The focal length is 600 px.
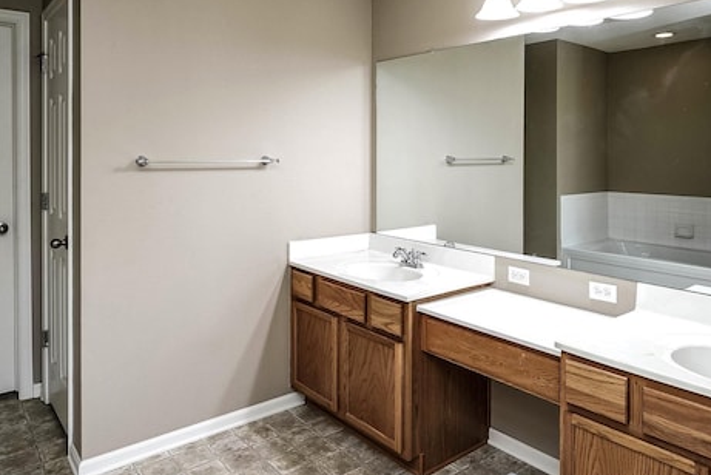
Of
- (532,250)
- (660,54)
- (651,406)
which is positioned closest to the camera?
(651,406)

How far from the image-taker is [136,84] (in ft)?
8.77

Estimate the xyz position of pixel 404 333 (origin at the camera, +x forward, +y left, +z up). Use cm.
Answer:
(243, -20, -40)

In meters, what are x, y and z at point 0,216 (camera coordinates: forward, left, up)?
(3.40, 1.93, 0.11)

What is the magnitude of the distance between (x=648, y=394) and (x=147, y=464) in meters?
2.17

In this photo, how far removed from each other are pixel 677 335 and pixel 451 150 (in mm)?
1510

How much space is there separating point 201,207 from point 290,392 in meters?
1.13

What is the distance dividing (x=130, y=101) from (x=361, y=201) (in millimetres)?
1340

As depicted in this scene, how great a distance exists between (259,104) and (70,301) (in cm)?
127

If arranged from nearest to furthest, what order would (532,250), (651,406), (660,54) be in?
(651,406)
(660,54)
(532,250)

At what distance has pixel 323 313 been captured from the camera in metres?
2.95

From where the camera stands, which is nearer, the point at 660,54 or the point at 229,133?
the point at 660,54

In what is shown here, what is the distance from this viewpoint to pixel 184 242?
9.32ft

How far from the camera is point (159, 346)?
9.21ft

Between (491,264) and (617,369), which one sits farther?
(491,264)

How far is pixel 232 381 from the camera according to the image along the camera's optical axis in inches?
120

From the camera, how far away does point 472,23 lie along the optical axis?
2816 mm

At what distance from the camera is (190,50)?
9.23 feet

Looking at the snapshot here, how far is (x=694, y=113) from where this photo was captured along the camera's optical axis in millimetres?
2004

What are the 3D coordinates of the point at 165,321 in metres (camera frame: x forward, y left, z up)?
(2.82, 0.87, -0.39)

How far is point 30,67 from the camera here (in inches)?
133

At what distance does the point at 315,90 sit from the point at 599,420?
2239mm
